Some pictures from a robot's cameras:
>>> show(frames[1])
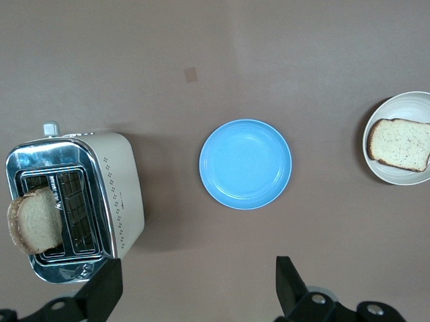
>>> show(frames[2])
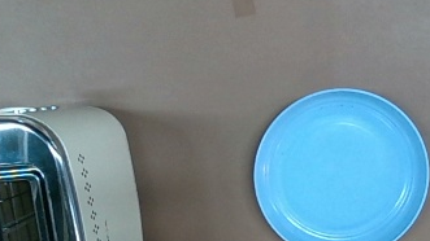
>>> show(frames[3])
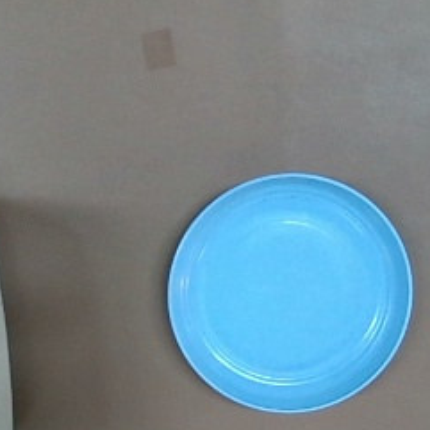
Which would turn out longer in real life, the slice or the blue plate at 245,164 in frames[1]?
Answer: blue plate
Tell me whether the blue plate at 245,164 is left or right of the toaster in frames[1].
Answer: right
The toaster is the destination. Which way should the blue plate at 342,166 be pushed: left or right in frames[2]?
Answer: left
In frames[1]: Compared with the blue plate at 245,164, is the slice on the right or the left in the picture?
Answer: left
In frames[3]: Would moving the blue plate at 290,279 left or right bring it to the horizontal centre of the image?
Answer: left
